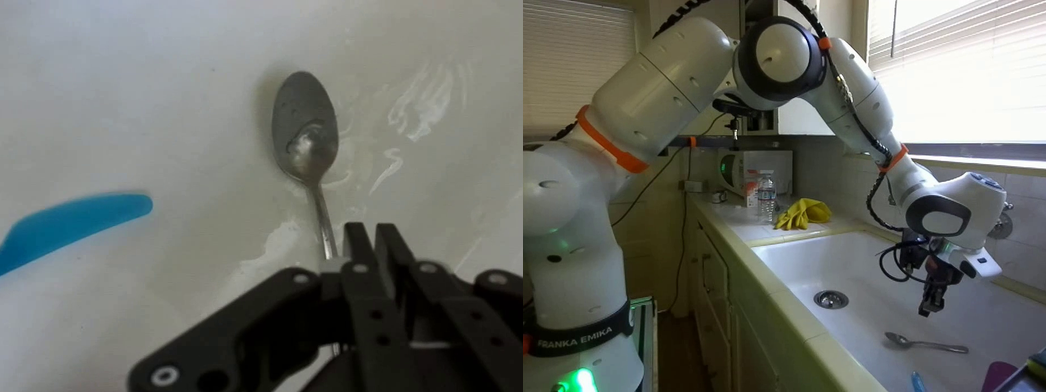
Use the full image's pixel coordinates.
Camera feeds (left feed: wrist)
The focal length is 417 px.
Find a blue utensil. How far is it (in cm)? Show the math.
Pixel: (41, 247)
Opposite edges: (21, 219), (39, 257)
Span in pixels = sqrt((39 - 21)**2 + (257 - 219)**2) = 42 px
Physical span ~ 2.3 cm
Depth = focal length * physical span / span in pixels = 417 * 2.3 / 42 = 22.8 cm
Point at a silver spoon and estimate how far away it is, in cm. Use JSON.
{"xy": [304, 132], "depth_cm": 24.8}
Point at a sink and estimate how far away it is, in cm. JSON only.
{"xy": [64, 87], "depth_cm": 22.1}
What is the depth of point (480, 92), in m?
0.28
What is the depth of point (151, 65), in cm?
23.0
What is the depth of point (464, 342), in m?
0.09
